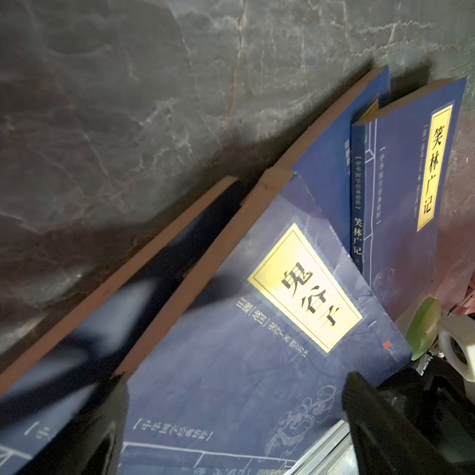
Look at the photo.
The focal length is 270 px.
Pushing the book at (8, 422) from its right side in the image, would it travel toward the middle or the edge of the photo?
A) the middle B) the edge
B

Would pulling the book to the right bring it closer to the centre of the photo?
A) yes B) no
A

